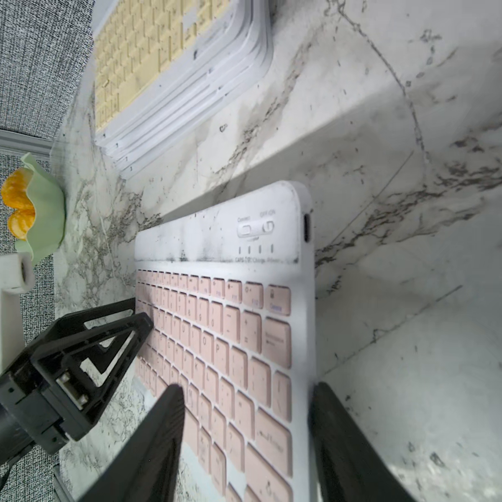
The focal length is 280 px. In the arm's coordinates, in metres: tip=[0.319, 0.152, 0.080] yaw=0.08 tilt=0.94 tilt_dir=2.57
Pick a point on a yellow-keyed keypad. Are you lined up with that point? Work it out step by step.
Yellow-keyed keypad: at (144, 37)
Spot straight below the gripper: (266, 396)
Gap right in the image ≈ -0.148 m
Gap up in the image ≈ 0.213 m
Image right, in the arm's axes = (cos(yaw), sin(yaw)) = (cos(0.08), sin(0.08)) = (0.997, 0.080)
Image up, in the arm's axes = (-sin(yaw), cos(yaw)) = (-0.080, 0.997)
Move = gap right × image right + gap up × image up = -0.148 × (0.997, 0.080) + 0.213 × (-0.080, 0.997) = (-0.165, 0.201) m
Goal = tip + move = (0.319, 0.152) + (-0.165, 0.201) = (0.154, 0.353) m
Distance to move = √((-0.165)² + 0.201²) = 0.260 m
Lined up (within 0.02 m)? 0.260 ≥ 0.02, so no
